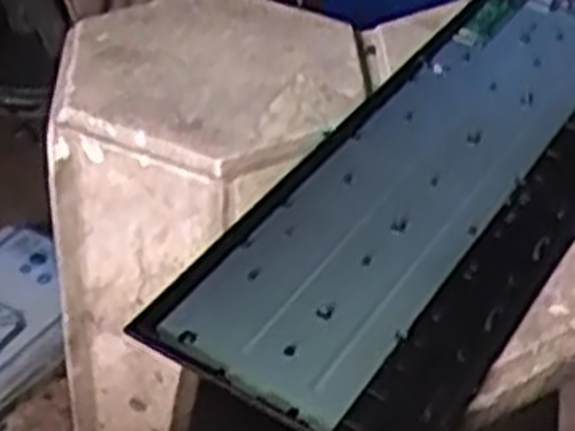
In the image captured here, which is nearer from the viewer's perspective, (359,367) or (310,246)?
(359,367)

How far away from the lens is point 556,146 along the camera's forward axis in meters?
0.610

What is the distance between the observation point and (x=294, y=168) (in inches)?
22.90

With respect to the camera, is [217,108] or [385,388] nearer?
[385,388]

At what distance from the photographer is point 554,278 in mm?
533

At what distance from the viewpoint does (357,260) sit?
1.745 ft

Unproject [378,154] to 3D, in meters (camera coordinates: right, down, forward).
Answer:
(0.050, -0.033, 0.593)

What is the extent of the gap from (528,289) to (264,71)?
22.7 cm

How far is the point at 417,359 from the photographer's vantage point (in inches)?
19.19

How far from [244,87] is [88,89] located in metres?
0.091

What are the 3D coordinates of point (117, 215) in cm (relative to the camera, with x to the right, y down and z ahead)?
(-10.0, 0.0, 63.9)

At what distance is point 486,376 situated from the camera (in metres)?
0.487

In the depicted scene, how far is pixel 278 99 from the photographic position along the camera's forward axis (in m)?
0.645

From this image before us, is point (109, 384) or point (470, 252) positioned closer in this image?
point (470, 252)

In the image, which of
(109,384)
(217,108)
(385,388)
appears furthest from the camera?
(109,384)

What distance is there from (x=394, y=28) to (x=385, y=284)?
254 millimetres

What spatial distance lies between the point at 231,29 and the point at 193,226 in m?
0.147

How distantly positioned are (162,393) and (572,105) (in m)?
0.307

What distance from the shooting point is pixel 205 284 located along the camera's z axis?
51.0 cm

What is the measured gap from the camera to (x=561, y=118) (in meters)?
0.627

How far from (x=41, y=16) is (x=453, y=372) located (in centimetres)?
67.0

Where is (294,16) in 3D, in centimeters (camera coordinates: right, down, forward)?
(0.5, -12.9, 71.4)

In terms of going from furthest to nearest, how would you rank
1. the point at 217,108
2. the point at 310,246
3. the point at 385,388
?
the point at 217,108, the point at 310,246, the point at 385,388
